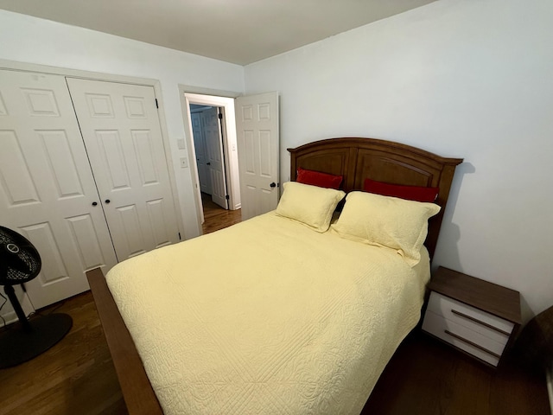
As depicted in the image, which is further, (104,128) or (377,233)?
(104,128)

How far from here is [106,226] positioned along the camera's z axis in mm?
2201

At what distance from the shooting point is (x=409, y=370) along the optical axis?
1420mm

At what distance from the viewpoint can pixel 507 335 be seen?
4.16ft

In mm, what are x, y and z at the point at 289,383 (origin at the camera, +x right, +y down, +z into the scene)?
(44, 583, 717)

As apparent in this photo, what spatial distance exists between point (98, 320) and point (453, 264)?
9.81 feet

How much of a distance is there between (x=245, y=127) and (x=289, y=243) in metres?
1.85

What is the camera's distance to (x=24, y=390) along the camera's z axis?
135 cm

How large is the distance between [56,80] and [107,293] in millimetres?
1779

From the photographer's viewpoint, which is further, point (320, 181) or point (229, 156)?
point (229, 156)

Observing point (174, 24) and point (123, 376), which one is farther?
point (174, 24)

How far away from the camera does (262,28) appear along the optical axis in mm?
1807

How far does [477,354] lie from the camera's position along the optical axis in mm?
1417

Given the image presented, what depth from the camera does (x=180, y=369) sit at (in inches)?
30.3

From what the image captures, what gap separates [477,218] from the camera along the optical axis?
1543mm

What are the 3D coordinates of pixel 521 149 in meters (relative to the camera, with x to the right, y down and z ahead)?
(1.50, -0.36, 1.33)

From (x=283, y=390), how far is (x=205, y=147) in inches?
177

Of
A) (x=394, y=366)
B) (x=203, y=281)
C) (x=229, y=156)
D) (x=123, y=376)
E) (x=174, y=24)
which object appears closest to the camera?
(x=123, y=376)

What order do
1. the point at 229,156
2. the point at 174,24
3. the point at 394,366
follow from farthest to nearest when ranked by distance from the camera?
the point at 229,156
the point at 174,24
the point at 394,366

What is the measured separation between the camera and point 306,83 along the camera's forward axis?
88.7 inches

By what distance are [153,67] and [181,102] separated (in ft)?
1.25

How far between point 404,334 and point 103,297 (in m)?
1.77

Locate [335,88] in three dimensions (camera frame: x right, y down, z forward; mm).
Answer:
(564, -1133, 2062)
